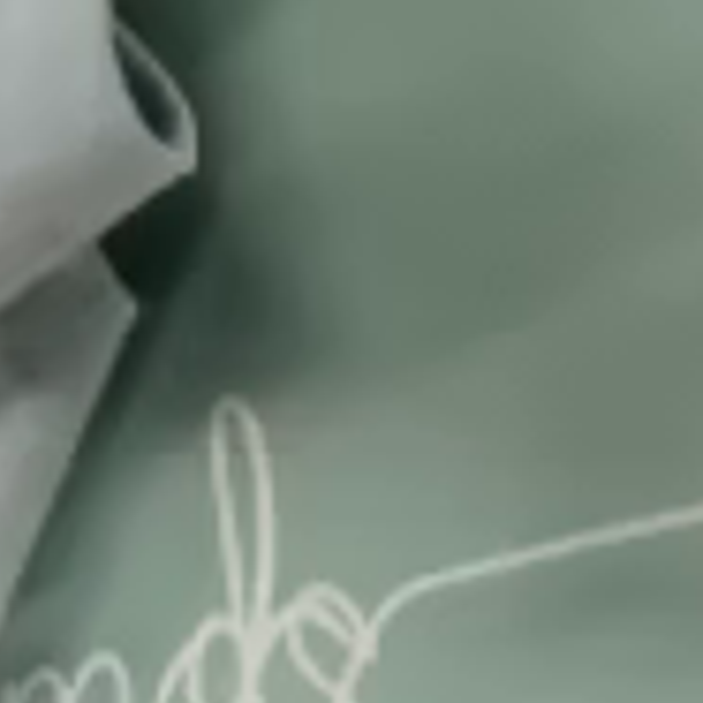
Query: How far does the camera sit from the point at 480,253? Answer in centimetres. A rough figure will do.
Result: About 19 cm.
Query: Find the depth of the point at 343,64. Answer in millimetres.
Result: It's roughly 189 mm from the lens.
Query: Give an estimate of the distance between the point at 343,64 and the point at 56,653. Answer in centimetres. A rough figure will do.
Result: Close to 9 cm.
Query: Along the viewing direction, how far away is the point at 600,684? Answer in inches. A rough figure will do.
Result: It's about 8 in away.
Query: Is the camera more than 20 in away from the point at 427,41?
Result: No.
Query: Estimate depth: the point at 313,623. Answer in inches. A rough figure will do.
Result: 8 in, roughly.
